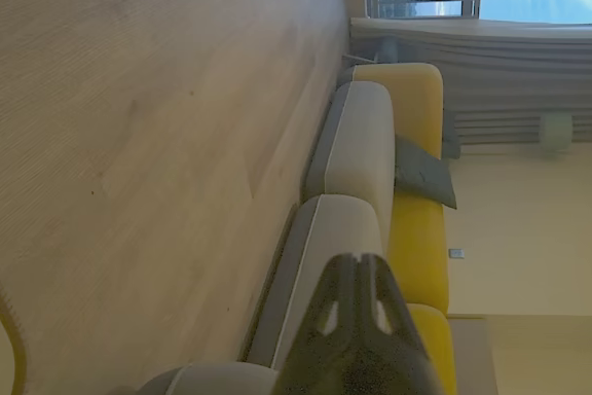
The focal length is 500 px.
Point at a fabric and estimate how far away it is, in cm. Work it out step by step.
Pixel: (522, 70)
Endpoints: (490, 21), (490, 142)
Apparent size = 142 - 21 = 121 px
Actual size ≈ 93.4 cm
Depth = focal length · actual size / apparent size = 500 · 93.4 / 121 = 386.0 cm
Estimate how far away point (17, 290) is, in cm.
62.2
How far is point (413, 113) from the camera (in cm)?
314.7
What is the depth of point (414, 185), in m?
2.962
